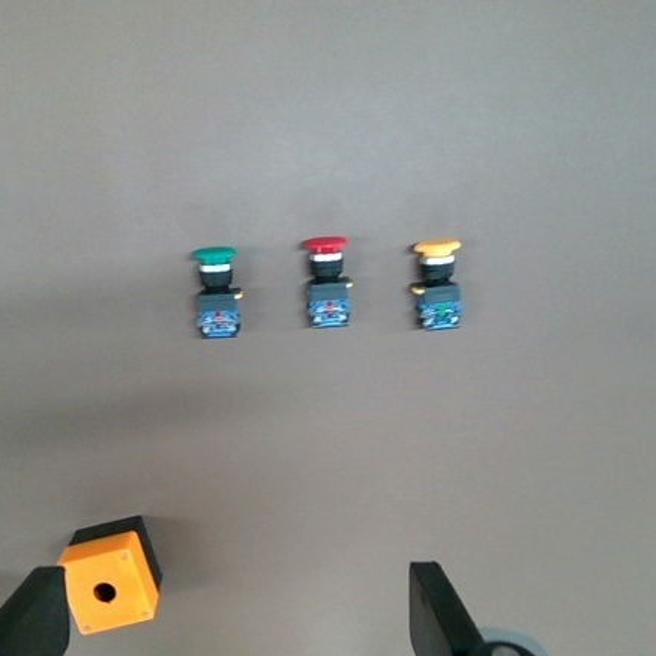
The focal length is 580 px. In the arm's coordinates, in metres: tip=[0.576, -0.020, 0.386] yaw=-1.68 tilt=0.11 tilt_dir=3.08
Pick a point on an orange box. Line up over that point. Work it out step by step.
Orange box: pixel (114, 577)
Going straight down, the gripper lands at: (258, 331)
Offset right in the picture ≈ -0.135 m
Offset up in the picture ≈ -0.216 m
Picture right, in the arm's axes = (cos(yaw), sin(yaw)) = (cos(-1.68), sin(-1.68)) = (-0.109, -0.994)
Picture up, in the arm's axes = (-sin(yaw), cos(yaw)) = (0.994, -0.109)
Move = offset right × picture right + offset up × picture up = -0.135 × (-0.109, -0.994) + (-0.216) × (0.994, -0.109) = (-0.200, 0.158) m
Target = tip + move = (0.576, -0.020) + (-0.200, 0.158) = (0.376, 0.138) m
Length of the move = √((-0.200)² + 0.158²) = 0.255 m
Lined up before the move (within 0.02 m)? 0.255 ≥ 0.02, so no
